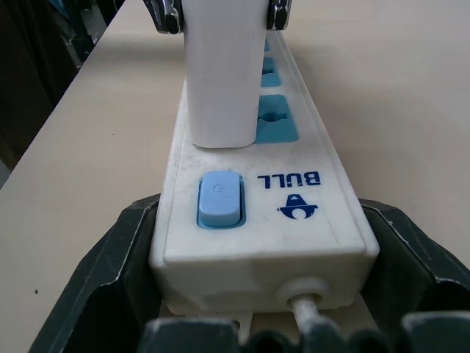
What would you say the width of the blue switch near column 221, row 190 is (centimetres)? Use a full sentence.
From the image, the width of the blue switch near column 221, row 190 is estimated at 1.0 centimeters.
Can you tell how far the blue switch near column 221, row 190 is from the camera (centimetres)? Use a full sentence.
Measured from the camera, the blue switch near column 221, row 190 is 7.6 centimeters away.
